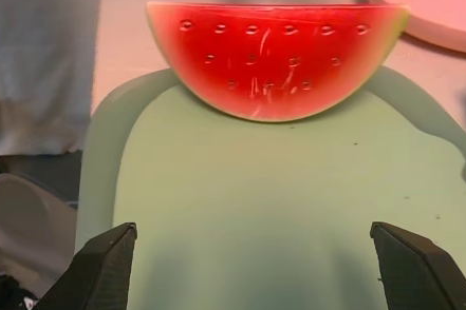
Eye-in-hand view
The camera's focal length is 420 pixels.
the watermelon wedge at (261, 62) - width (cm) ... 6.2
